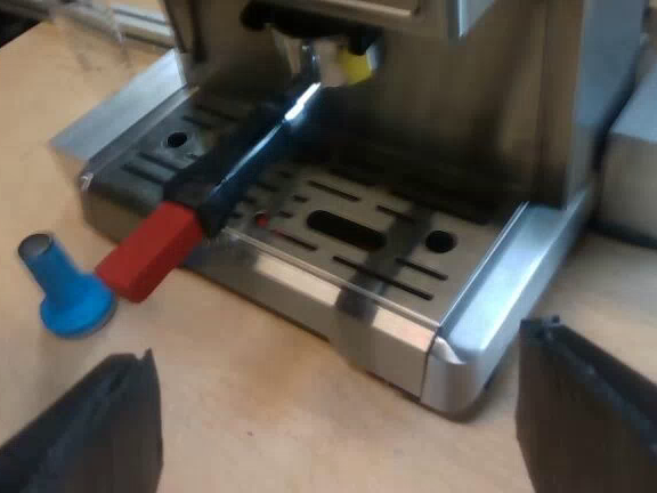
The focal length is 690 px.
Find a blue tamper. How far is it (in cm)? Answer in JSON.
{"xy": [65, 289], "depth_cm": 45.7}
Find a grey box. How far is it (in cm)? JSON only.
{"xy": [642, 162], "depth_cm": 41.0}
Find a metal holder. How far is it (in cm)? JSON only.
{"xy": [314, 71], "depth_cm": 35.6}
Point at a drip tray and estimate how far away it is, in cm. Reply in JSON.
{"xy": [368, 242], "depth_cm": 42.1}
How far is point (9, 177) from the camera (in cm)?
61.4
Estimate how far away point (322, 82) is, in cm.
36.1
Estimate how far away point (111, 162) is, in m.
0.508
